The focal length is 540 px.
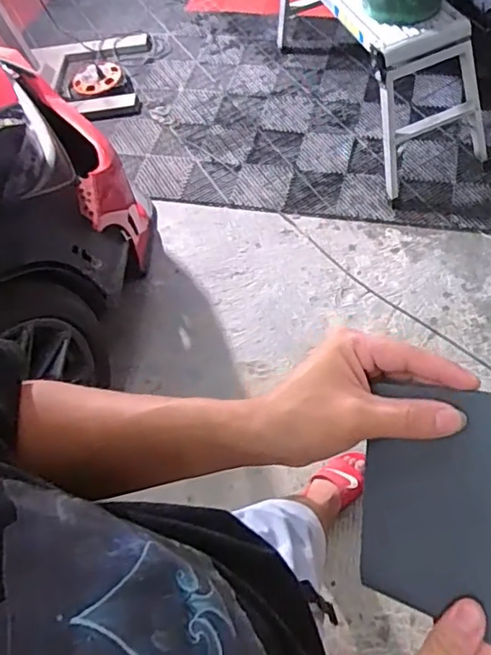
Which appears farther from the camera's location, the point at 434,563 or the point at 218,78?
the point at 218,78

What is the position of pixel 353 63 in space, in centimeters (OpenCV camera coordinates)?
(46.8, -115.3, 216.9)

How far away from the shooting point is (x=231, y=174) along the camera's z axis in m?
2.03

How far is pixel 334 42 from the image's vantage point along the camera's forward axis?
227.2 centimetres

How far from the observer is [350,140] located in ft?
6.51

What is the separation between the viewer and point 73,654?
29.4 centimetres

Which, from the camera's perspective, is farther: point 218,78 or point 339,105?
point 218,78

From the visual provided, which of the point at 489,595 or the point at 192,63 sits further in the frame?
the point at 192,63

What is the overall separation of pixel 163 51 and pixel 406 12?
1.45 metres

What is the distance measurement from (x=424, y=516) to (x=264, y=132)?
79.16 inches

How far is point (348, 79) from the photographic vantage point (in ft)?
7.03

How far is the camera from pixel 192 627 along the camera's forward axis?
367mm

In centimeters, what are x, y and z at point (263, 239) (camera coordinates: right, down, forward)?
(7.3, -32.1, 189.4)

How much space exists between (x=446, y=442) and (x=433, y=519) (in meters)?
0.05

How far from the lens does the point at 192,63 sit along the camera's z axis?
2.46 meters

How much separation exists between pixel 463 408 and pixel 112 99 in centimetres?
239.8

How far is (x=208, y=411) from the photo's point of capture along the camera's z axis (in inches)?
14.73

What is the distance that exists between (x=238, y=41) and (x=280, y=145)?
75.9 cm

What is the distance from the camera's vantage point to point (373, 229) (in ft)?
5.86

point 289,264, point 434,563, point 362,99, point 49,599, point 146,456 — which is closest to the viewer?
point 49,599

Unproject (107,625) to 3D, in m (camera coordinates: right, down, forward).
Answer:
(-0.066, 0.149, 0.318)

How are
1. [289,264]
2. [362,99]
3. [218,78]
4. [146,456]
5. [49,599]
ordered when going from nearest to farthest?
[49,599] → [146,456] → [289,264] → [362,99] → [218,78]

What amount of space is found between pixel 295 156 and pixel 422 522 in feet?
6.07
